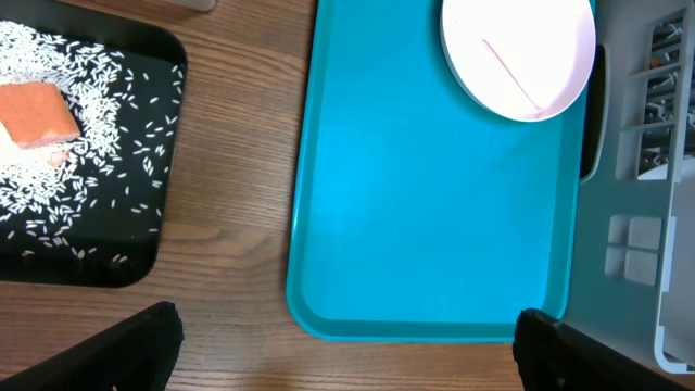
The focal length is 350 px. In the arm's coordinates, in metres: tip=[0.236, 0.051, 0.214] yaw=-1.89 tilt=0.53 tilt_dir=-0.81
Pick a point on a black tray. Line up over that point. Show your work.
Black tray: at (112, 229)
Spot straight below the gripper: (278, 236)
Offset right in the picture ≈ -0.129 m
Offset up in the picture ≈ 0.008 m
Picture right, in the arm's axes = (cos(yaw), sin(yaw)) = (cos(-1.89), sin(-1.89)) = (-0.314, -0.949)
Picture up, in the arm's axes = (-sin(yaw), cos(yaw)) = (0.949, -0.314)
Move = offset right * picture right + offset up * picture up = -0.129 * (-0.314, -0.949) + 0.008 * (0.949, -0.314) = (0.048, 0.120) m
New position = tip + move = (0.236, 0.051) + (0.048, 0.120) = (0.284, 0.171) m
Distance to move = sqrt(0.048^2 + 0.120^2) = 0.129 m
Already lined up (within 0.02 m)? 0.129 >= 0.02, so no
